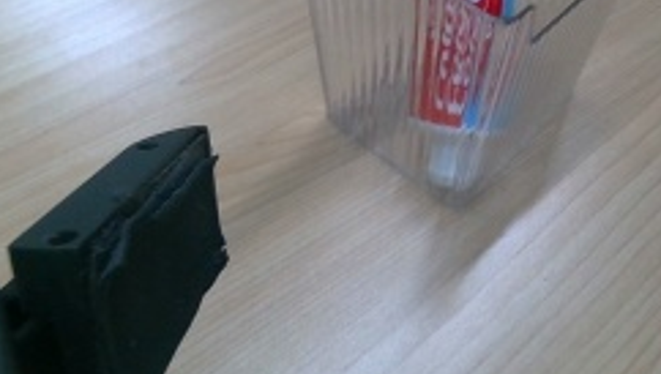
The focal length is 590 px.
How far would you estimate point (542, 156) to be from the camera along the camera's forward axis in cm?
26.0

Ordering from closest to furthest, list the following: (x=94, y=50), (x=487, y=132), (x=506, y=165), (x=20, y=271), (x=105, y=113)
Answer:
(x=20, y=271) → (x=487, y=132) → (x=506, y=165) → (x=105, y=113) → (x=94, y=50)

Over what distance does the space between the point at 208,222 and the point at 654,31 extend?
29.8 cm

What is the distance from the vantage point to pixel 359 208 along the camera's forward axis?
25.0 centimetres

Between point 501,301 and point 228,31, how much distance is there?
0.196m

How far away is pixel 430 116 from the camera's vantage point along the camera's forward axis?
0.212 m

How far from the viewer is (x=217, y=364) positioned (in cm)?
21.7

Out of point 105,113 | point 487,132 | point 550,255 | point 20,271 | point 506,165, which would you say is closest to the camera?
point 20,271

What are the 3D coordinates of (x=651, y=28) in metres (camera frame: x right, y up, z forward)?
(0.179, 0.088, 0.306)

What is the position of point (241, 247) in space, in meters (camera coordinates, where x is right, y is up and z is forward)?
(-0.034, -0.024, 0.243)

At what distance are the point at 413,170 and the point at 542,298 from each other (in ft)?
0.240

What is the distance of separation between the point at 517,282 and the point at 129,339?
0.586 feet

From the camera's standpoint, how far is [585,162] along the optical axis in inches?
10.08

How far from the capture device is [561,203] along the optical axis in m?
0.245

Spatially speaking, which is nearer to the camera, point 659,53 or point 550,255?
point 550,255

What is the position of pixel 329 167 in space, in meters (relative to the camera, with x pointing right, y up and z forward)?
(0.000, 0.009, 0.263)

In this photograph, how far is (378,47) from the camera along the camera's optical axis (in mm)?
207

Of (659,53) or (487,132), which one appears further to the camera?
(659,53)

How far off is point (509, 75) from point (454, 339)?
3.87 inches

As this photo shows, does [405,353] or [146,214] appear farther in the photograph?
[405,353]

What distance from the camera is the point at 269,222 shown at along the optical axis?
0.249 m

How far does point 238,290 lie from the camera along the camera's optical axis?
233 millimetres
